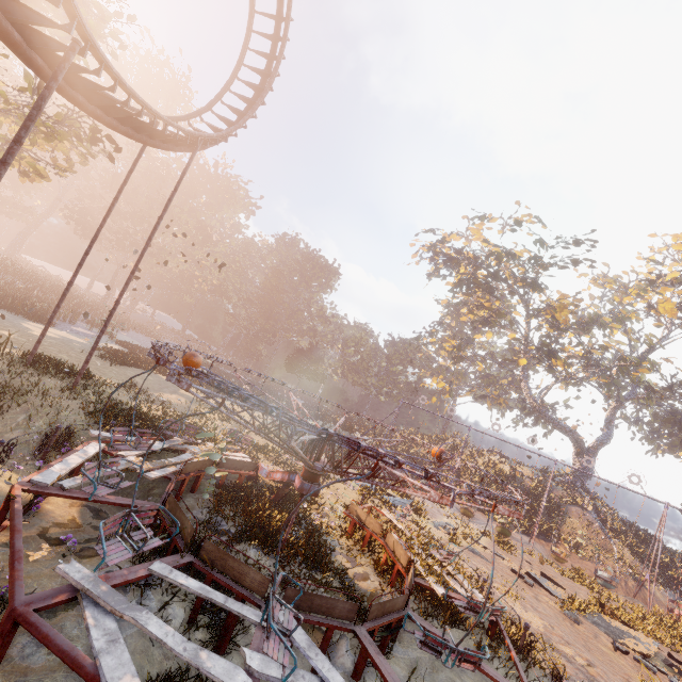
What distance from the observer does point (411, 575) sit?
862 cm

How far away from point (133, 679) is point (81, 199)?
6570cm

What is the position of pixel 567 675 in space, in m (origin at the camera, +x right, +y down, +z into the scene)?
(5.68, 8.38, 8.55)

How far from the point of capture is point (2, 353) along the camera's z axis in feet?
43.7

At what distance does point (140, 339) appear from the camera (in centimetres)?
4691

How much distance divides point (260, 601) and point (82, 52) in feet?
39.2

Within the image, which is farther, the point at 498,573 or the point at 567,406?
the point at 567,406

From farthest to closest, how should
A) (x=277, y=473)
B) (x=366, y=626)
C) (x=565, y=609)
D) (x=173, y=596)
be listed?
1. (x=565, y=609)
2. (x=277, y=473)
3. (x=366, y=626)
4. (x=173, y=596)

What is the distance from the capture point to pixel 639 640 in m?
13.8

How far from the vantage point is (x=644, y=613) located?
1736 centimetres

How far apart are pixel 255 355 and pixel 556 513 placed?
2286 inches

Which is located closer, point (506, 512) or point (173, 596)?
point (173, 596)

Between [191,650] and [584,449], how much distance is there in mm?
42269

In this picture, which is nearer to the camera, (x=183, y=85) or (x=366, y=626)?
(x=366, y=626)

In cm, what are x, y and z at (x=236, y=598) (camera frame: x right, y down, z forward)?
(-186, 457, 605)

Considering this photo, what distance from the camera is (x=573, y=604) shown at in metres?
14.9

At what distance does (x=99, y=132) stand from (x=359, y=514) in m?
21.1

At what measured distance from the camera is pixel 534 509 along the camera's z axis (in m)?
28.9

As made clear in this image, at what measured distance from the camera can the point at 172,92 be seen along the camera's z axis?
186ft

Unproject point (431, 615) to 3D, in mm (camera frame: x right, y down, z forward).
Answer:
(2315, 7054, 8766)

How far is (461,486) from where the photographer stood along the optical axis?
100ft

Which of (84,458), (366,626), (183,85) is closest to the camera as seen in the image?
(366,626)

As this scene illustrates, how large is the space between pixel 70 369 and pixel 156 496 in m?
9.48
